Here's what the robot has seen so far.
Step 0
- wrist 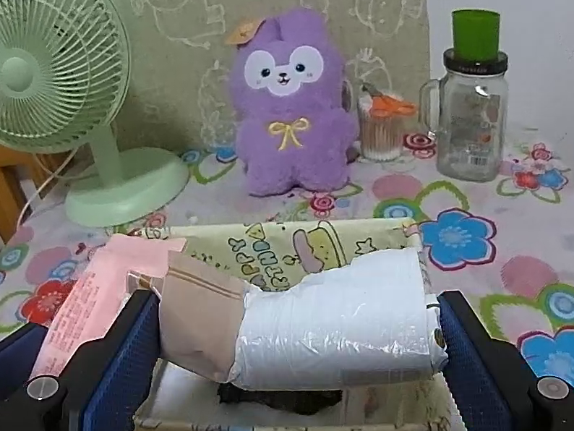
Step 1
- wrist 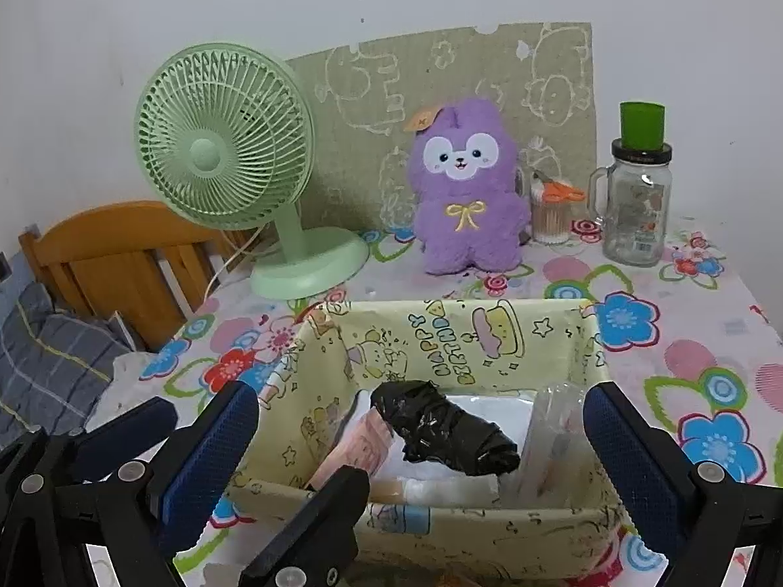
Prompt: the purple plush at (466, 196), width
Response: 122 millimeters

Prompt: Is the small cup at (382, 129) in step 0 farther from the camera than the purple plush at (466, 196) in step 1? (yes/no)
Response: yes

